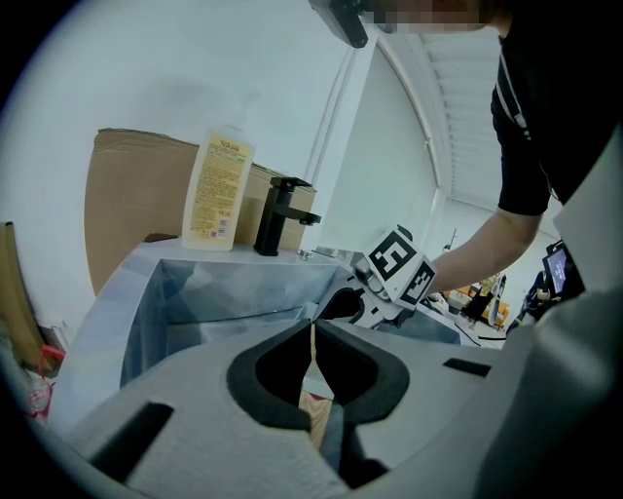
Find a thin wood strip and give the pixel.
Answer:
(313, 414)

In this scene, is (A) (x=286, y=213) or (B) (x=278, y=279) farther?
(B) (x=278, y=279)

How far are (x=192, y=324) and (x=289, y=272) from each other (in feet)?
0.734

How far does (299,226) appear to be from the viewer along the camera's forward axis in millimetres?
461

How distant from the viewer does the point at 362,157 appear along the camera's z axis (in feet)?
2.755

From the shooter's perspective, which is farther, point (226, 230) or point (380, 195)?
point (380, 195)

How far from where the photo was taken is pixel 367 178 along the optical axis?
0.937m

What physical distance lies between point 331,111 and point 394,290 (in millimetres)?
595

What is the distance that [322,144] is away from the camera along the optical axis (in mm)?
436

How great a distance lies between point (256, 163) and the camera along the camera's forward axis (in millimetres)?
351

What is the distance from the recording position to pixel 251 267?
0.260m

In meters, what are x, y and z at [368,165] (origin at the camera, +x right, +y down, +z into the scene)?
(0.392, -0.570, 0.896)

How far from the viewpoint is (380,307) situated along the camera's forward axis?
0.180 m

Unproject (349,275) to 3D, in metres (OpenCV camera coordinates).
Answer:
(0.067, 0.048, 0.249)

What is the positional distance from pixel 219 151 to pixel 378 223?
127.7 cm

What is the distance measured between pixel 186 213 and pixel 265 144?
284 mm

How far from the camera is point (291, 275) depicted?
32.6 cm

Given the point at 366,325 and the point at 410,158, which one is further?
the point at 410,158
